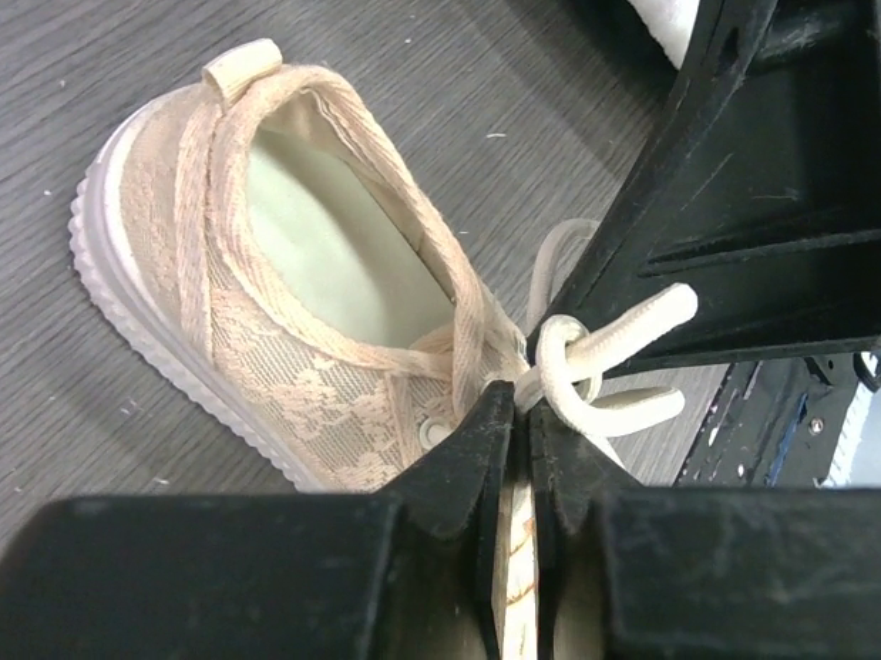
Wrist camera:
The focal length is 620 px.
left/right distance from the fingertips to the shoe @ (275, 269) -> 5.1 centimetres to the left
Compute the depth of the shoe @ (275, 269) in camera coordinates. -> 12.8 centimetres
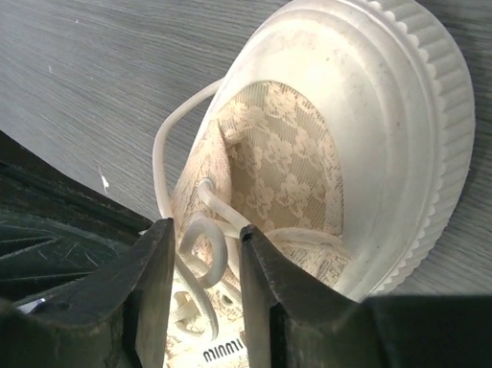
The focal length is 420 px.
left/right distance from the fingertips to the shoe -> 3.9 centimetres to the right
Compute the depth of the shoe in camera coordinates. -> 12.7 centimetres
